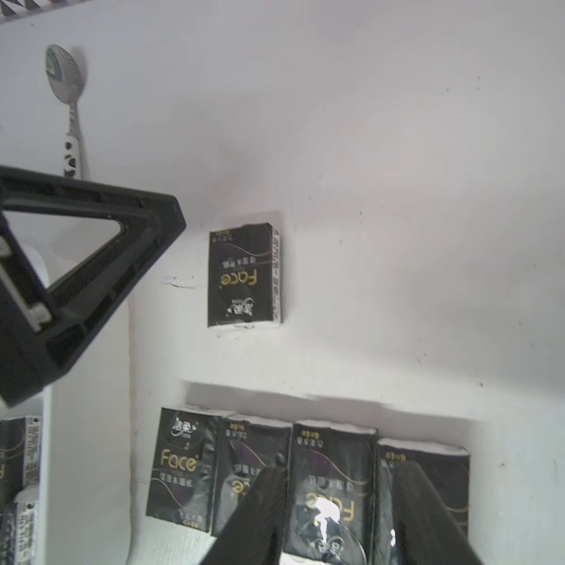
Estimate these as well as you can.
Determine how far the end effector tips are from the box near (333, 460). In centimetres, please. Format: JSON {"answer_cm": 8}
